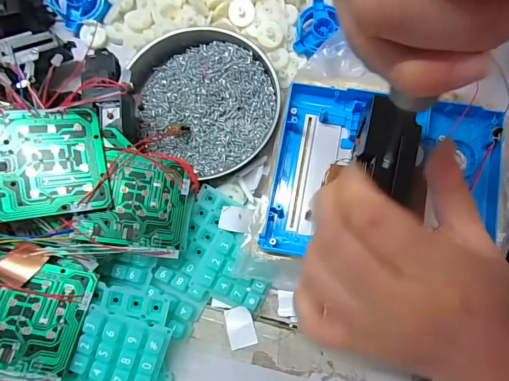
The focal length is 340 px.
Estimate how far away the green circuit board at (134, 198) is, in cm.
25.4
